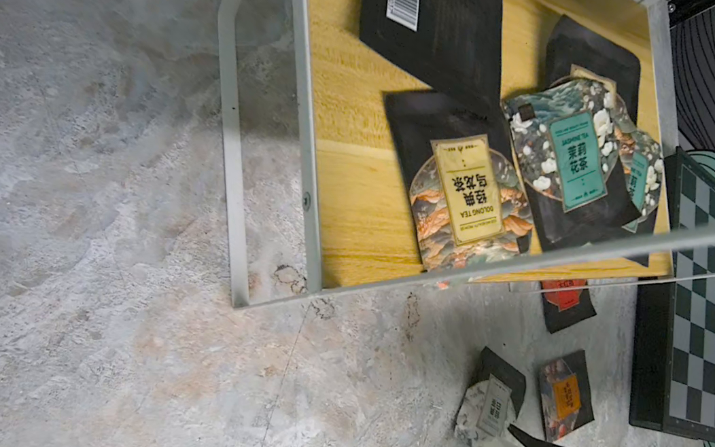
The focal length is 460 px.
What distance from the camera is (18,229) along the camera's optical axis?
28.5cm

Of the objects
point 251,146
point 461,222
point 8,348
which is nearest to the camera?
point 461,222

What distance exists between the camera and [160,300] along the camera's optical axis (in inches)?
12.25

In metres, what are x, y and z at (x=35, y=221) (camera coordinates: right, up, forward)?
(-0.186, -0.001, 0.290)

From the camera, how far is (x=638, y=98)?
1.082 feet

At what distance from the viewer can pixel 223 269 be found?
1.091ft

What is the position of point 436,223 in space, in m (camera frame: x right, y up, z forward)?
(0.039, -0.001, 0.223)

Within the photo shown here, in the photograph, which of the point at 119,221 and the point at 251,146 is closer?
the point at 119,221

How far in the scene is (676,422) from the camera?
51.1cm

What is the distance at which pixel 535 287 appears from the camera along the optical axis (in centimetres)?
47.8

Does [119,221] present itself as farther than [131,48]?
No

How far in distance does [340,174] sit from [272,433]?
211 mm

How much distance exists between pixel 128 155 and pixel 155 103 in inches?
1.55

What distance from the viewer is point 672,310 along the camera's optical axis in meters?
0.54

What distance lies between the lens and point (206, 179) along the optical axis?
0.34 metres

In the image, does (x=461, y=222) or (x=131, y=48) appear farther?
(x=131, y=48)

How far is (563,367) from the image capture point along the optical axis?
47.6 cm

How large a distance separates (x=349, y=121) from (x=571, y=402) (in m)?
0.42

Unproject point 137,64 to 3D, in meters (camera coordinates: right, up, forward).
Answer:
(-0.143, 0.096, 0.332)

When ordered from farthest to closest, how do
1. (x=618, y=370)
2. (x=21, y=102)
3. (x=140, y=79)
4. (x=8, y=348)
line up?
1. (x=618, y=370)
2. (x=140, y=79)
3. (x=21, y=102)
4. (x=8, y=348)

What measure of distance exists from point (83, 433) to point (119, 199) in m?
0.14

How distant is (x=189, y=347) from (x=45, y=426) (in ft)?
0.28

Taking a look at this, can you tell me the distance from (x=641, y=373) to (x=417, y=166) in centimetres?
50.1
